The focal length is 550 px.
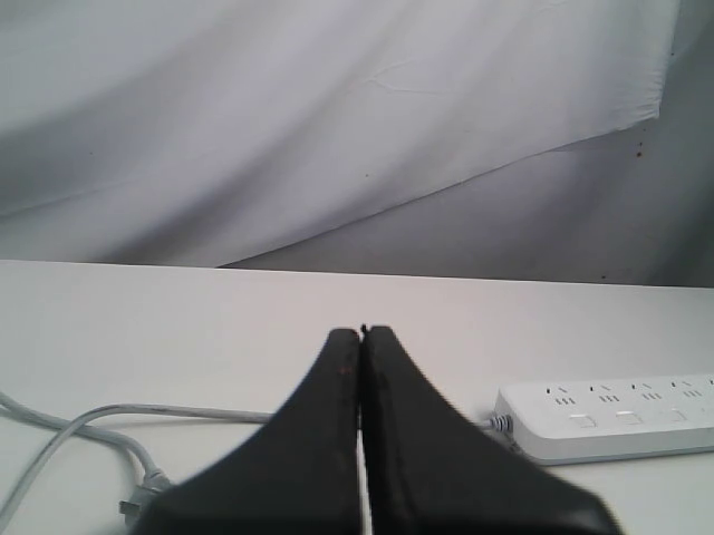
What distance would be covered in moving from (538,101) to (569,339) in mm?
478

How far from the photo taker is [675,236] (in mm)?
1089

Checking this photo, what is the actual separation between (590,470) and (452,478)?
418 millimetres

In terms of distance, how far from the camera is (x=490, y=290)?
70.8 cm

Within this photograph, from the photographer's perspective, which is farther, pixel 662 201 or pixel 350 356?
pixel 662 201

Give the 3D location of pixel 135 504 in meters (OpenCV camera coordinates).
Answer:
(-0.122, 0.145, 0.308)

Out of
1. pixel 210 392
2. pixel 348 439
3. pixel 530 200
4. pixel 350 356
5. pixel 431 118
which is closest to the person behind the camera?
pixel 348 439

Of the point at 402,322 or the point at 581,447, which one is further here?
the point at 402,322

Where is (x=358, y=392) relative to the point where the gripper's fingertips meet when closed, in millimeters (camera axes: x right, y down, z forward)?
(-1, -6, -26)

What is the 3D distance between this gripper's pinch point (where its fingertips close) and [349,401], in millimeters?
36

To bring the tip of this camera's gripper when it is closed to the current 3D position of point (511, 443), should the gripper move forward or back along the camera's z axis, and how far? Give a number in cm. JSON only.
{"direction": "forward", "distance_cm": 31.1}

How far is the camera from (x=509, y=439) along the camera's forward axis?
17.09 inches

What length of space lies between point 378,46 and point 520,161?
32.5cm

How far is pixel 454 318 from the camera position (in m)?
0.63

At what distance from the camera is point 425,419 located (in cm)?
7.9

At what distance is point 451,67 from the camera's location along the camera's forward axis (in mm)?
882

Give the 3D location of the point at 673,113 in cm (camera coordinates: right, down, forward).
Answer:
(55.9, -22.8, 97.6)

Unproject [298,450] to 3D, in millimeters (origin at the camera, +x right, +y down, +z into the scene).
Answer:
(-7, 26, 69)

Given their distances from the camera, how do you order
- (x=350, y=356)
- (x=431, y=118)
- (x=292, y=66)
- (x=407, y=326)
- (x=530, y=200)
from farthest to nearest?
1. (x=530, y=200)
2. (x=431, y=118)
3. (x=292, y=66)
4. (x=407, y=326)
5. (x=350, y=356)

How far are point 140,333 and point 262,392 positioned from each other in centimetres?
15.4

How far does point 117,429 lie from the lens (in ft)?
1.35

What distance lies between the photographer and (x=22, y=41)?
0.77 metres

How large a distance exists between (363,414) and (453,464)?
3.9 centimetres

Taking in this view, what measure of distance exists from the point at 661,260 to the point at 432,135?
558mm

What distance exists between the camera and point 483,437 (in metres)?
0.07

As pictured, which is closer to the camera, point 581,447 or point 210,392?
point 581,447

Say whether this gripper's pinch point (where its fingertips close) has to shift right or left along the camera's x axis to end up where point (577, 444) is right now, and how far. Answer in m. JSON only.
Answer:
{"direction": "right", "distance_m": 0.164}
